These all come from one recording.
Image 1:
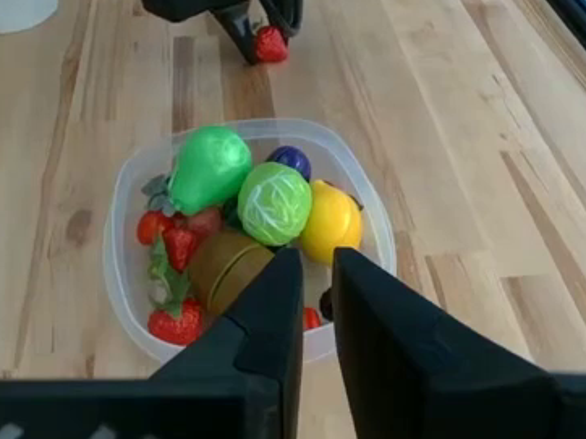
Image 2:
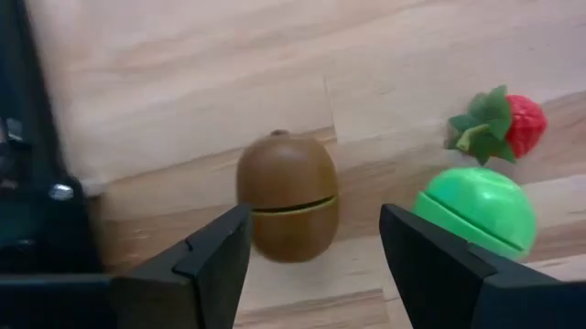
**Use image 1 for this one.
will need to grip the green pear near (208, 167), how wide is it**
Side to side, the width of the green pear near (208, 167) is about 5.3 cm.

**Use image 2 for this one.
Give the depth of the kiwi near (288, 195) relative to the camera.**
The distance between the lens and the kiwi near (288, 195) is 13.8 cm.

